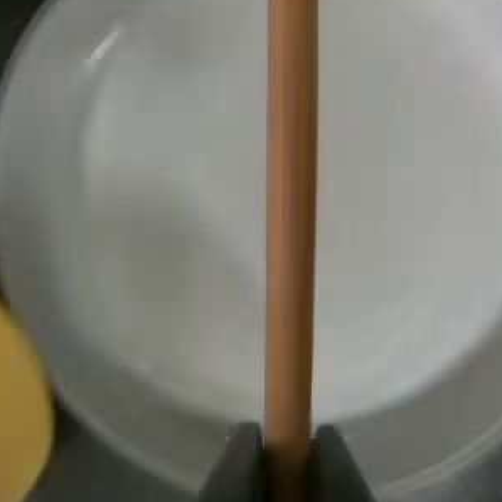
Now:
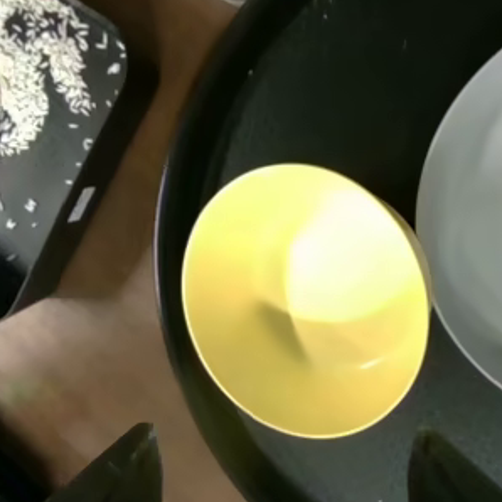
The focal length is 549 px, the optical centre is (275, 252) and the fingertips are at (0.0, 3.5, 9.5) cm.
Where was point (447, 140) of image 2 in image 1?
[16, 161]
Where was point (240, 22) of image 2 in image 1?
out of view
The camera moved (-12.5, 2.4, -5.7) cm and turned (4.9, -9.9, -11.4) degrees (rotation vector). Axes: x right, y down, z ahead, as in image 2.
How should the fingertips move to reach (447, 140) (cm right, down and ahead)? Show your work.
Same point in image 1: (16, 161)
Lens distortion: small
With the camera's turn undone = (16, 161) rotated by (-4.9, 9.9, 11.4) degrees = (143, 176)
Disparity in x = 143 - 447 = -304 px
Pixels from centre = 143 - 275 = -132 px
Depth = (focal length × move right - pixels from centre × move ahead) / disparity = (549 × (-12.5) - (-132) × (-5.7)) / (-304) = (-6862.5 - 752.4) / (-304) = -7614.9 / (-304) = 25.0 cm
Right of the camera = (x - centre x) × depth / focal length = (447 - 275) × 25.0 / 549 = 7.8 cm
Down from the camera = (y - centre y) × depth / focal length = (140 - 252) × 25.0 / 549 = -5.1 cm
From the fingertips = (right, down, depth) - fingertips = (7.8, -5.1, 25.0) - (0.0, 3.5, 9.5) = (7.8, -8.6, 15.5) cm
Between the fingers? no
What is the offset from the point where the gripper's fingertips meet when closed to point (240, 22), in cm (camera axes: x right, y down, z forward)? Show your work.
Same point in image 1: out of view, so can't triangulate
Depth ≈ 27.1 cm
Right of the camera = (x - centre x) × depth / focal length = (240 - 275) × 27.1 / 549 = -1.7 cm
Down from the camera = (y - centre y) × depth / focal length = (22 - 252) × 27.1 / 549 = -11.4 cm
From the fingertips = (right, down, depth) - fingertips = (-1.7, -11.4, 27.1) - (0.0, 3.5, 9.5) = (-1.7, -14.9, 17.6) cm
Between the fingers? no
